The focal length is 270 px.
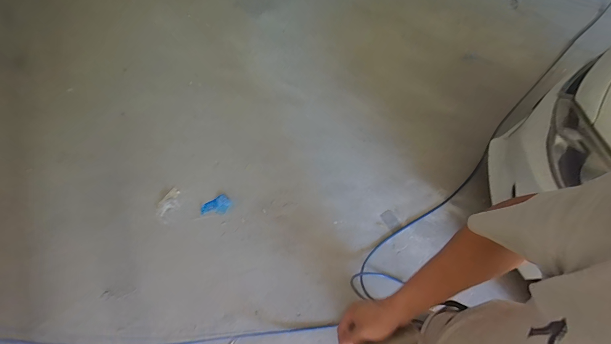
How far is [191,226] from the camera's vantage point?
5.027ft

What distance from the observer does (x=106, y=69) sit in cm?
213.4

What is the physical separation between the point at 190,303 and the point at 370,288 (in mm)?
815

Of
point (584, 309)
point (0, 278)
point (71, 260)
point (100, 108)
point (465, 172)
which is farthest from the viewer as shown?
point (100, 108)

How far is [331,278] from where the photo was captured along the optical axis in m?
1.37

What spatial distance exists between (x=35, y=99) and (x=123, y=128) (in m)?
0.51

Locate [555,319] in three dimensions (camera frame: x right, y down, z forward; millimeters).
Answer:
(199, 117, 219)

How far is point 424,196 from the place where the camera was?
1.63 metres

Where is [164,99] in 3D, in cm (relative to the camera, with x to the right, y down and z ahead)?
(-109.3, -56.2, 212.2)

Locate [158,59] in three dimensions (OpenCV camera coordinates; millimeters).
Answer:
(-1155, -883, 2150)

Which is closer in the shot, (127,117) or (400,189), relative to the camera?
(400,189)

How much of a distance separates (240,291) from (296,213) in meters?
0.48

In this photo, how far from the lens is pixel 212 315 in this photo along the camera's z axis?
1.23 meters

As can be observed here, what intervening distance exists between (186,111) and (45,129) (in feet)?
2.88

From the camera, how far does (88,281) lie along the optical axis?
1384 millimetres

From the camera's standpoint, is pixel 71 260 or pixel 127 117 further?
pixel 127 117

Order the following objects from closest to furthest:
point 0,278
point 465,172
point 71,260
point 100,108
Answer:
point 0,278 < point 71,260 < point 465,172 < point 100,108

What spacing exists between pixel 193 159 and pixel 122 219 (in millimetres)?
566

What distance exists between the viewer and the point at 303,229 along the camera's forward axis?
4.927ft

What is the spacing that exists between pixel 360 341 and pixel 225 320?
0.98m

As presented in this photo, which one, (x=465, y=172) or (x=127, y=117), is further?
(x=127, y=117)

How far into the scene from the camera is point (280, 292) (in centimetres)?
131.7

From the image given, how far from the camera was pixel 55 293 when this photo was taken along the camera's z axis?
131.1cm
